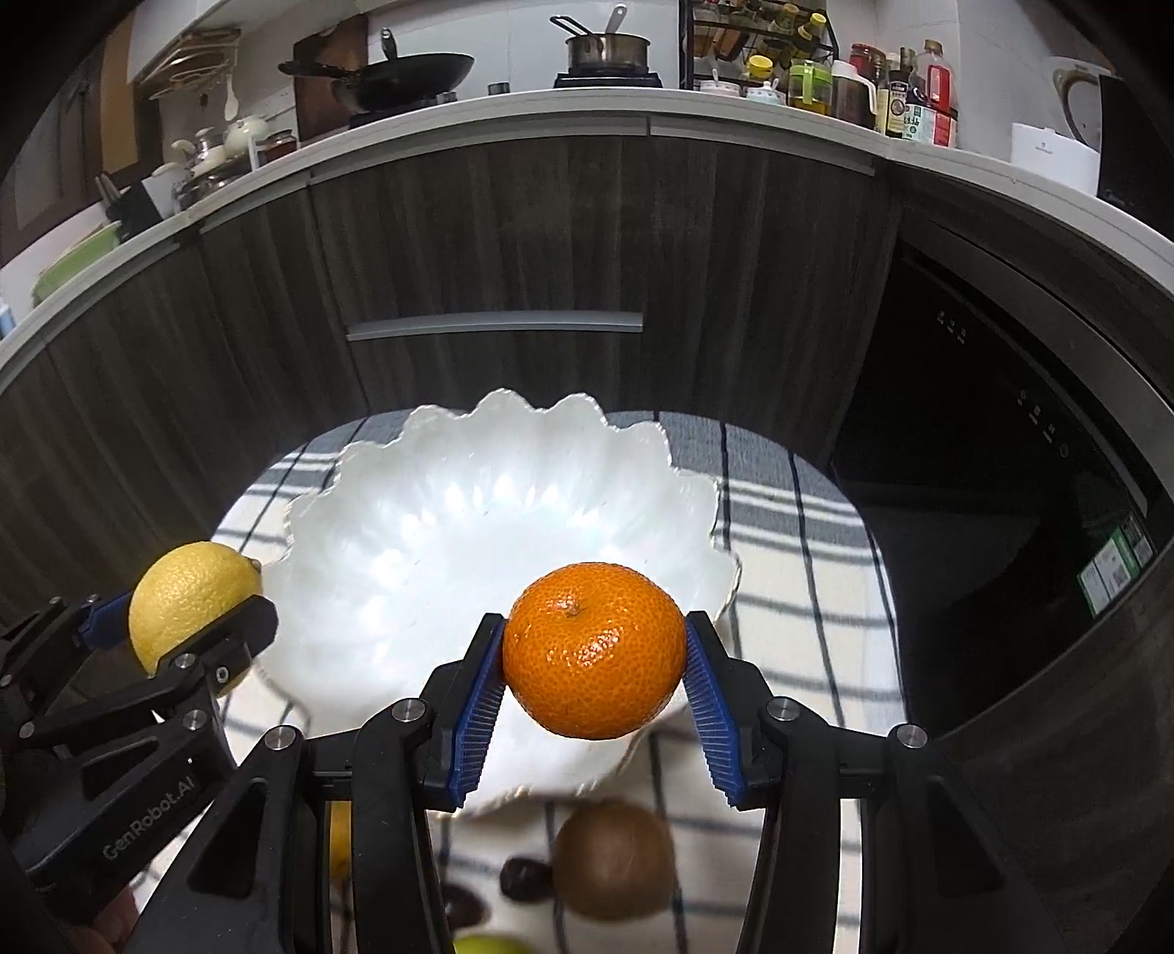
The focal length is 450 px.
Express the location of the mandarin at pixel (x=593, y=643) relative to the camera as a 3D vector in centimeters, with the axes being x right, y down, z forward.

(0.0, 3.0, 9.4)

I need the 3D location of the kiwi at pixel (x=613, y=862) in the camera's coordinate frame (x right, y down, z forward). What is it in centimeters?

(0.8, 14.9, 14.6)

